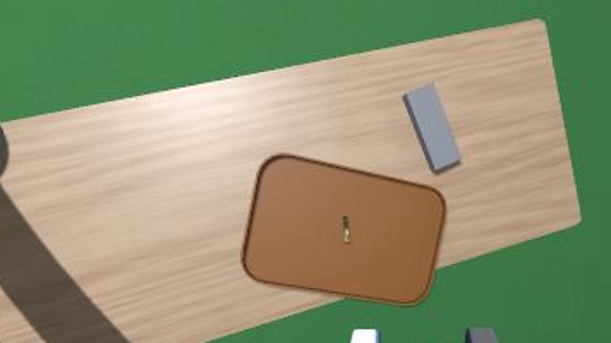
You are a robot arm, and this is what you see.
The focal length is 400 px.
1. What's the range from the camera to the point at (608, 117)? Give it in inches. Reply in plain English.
That's 17.5 inches.
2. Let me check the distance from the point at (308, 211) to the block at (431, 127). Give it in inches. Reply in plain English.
roughly 6.3 inches
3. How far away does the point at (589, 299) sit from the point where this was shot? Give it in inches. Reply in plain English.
Depth: 17.2 inches.
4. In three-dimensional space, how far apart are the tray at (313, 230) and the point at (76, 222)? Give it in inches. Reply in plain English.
8.7 inches or so.
